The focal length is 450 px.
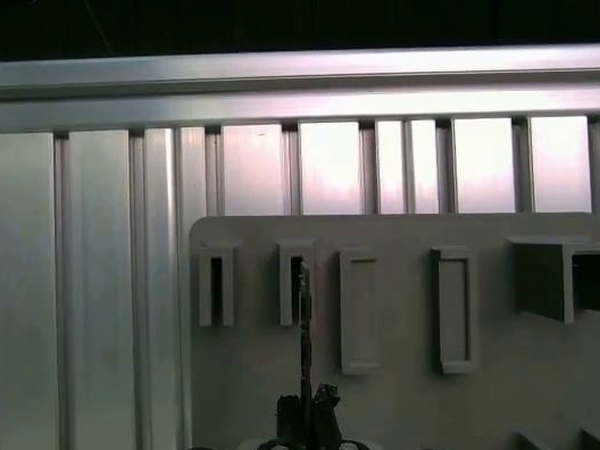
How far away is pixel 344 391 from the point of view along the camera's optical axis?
8.76 inches

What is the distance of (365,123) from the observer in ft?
0.769

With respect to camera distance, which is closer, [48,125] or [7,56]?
[48,125]

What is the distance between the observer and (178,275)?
0.225 m

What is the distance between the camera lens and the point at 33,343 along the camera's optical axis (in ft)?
0.722

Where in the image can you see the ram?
(305,321)

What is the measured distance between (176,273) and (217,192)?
0.150ft

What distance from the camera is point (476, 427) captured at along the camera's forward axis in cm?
22.6

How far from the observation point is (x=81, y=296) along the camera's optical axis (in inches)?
8.74

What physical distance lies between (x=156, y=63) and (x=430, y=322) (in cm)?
19.0

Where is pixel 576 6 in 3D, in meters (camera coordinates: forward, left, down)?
(1.055, -0.630, -0.500)

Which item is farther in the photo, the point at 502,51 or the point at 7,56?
the point at 7,56

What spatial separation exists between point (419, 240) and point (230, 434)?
13.4cm

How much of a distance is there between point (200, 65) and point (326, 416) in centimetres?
17.6

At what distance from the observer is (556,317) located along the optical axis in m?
0.196

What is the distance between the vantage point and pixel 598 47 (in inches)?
9.42

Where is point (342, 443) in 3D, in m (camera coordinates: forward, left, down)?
(0.118, -0.011, 0.057)
